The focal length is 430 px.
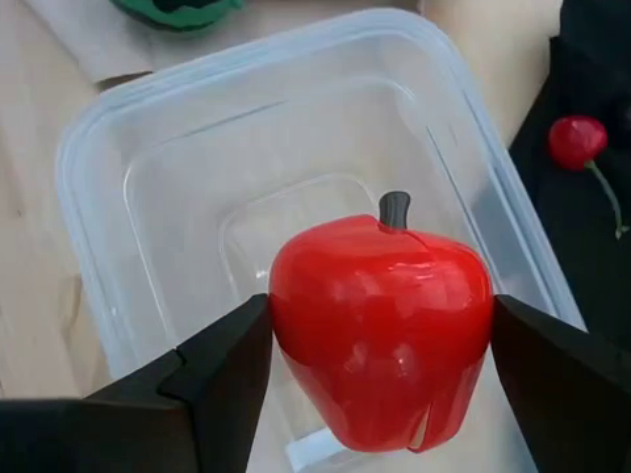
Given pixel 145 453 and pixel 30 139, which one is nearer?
pixel 145 453

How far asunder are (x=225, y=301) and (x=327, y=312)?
0.386 feet

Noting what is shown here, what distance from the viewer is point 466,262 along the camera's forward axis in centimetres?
9.7

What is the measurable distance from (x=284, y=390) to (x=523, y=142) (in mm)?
166

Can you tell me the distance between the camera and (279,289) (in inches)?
4.12

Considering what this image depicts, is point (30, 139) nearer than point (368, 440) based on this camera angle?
No

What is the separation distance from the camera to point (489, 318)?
0.323ft

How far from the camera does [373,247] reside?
0.325 feet

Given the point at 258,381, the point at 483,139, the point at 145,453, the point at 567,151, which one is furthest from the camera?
the point at 567,151

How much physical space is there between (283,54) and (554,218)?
0.152 meters

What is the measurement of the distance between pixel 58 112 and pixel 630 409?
0.244 m

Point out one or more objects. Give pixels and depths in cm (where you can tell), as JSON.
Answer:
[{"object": "small red cherry", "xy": [577, 139], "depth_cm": 19.0}, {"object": "clear tupperware", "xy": [168, 197]}, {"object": "red toy apple", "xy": [379, 327], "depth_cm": 9.0}]

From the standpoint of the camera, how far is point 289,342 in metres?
0.102

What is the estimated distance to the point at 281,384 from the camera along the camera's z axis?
0.641 feet

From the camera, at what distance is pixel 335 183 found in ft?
0.692

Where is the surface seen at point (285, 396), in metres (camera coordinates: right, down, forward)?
(-0.013, 0.073, 0.195)

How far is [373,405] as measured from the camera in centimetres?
9.3

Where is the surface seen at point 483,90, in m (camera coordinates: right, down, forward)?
(0.089, -0.078, 0.220)
